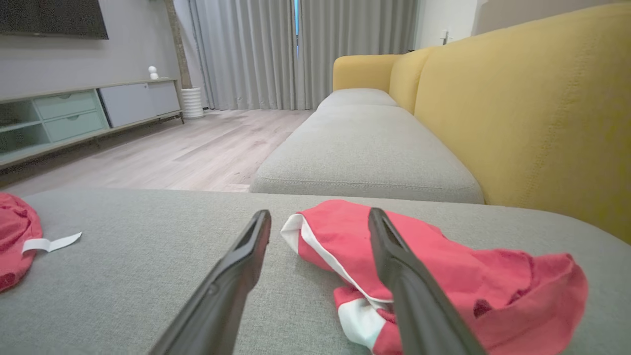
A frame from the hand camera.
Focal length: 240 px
(1) Taking the point at (64, 259) as the reference, how far behind it is the point at (132, 22) in depth? No need to be exact.
Solution: 2114mm.
(2) Work out how much farther the point at (205, 73) lies from the camera than the point at (241, 172) does. No need to be exact.
Solution: 2042mm.
(3) The point at (210, 226) is how far from the camera? No need to be exact.
Solution: 321mm.
(4) Tell me how far into the scene the point at (485, 41) sits, measured from the camera. No need to be exact.
Solution: 686mm.
(5) the point at (452, 220) further than 600mm from cam
Yes or no?
Solution: No.
(6) Next, the distance between the point at (64, 259) and the point at (210, 226). No need to be exact.
Solution: 161mm.
